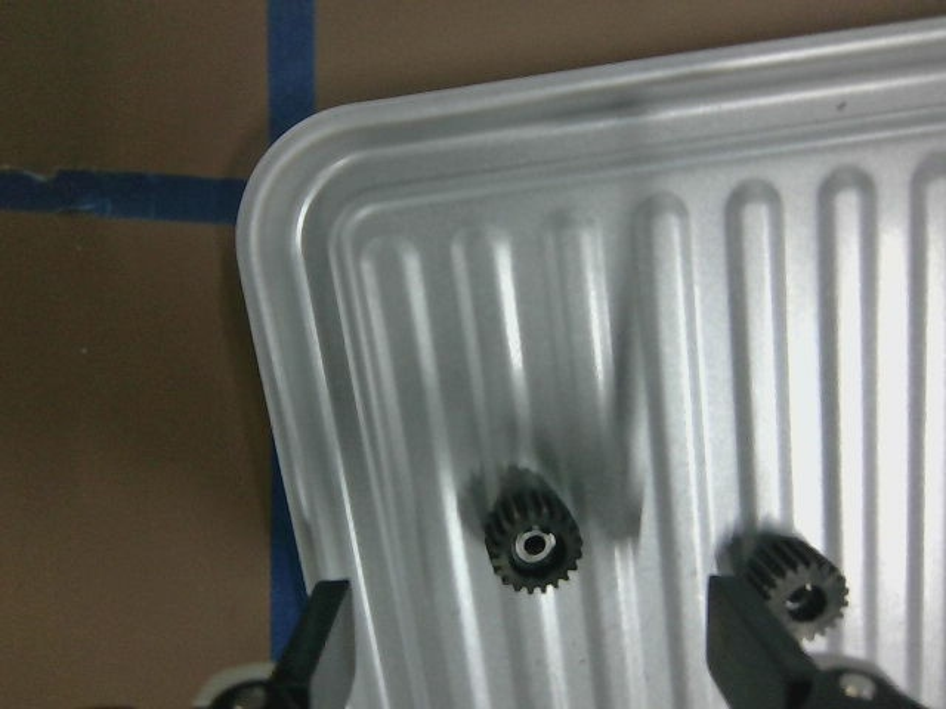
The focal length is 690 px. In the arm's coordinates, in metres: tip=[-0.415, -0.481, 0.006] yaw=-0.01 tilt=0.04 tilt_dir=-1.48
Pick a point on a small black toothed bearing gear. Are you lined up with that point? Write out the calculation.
Small black toothed bearing gear: pixel (534, 538)
Going straight down, the gripper lands at: (526, 601)
Gap right in the image ≈ 0.002 m
Gap up in the image ≈ 0.014 m
Image right, in the arm's axes = (cos(yaw), sin(yaw)) = (cos(-0.01), sin(-0.01)) = (1.000, -0.010)
Image up, in the arm's axes = (-sin(yaw), cos(yaw)) = (0.010, 1.000)
Move = gap right · image right + gap up · image up = 0.002 · (1.000, -0.010) + 0.014 · (0.010, 1.000) = (0.002, 0.014) m
Target = tip + move = (-0.415, -0.481) + (0.002, 0.014) = (-0.413, -0.467) m
Length of the move = √(0.002² + 0.014²) = 0.014 m
Lined up (within 0.02 m)? 0.014 < 0.02, so yes
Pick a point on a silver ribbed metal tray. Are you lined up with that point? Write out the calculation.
Silver ribbed metal tray: pixel (648, 281)
Going straight down, the gripper lands at: (526, 601)
Gap right in the image ≈ 0.028 m
Gap up in the image ≈ 0.073 m
Image right, in the arm's axes = (cos(yaw), sin(yaw)) = (cos(-0.01), sin(-0.01)) = (1.000, -0.010)
Image up, in the arm's axes = (-sin(yaw), cos(yaw)) = (0.010, 1.000)
Move = gap right · image right + gap up · image up = 0.028 · (1.000, -0.010) + 0.073 · (0.010, 1.000) = (0.029, 0.073) m
Target = tip + move = (-0.415, -0.481) + (0.029, 0.073) = (-0.386, -0.408) m
Length of the move = √(0.029² + 0.073²) = 0.079 m
Lined up (within 0.02 m)? 0.079 ≥ 0.02, so no
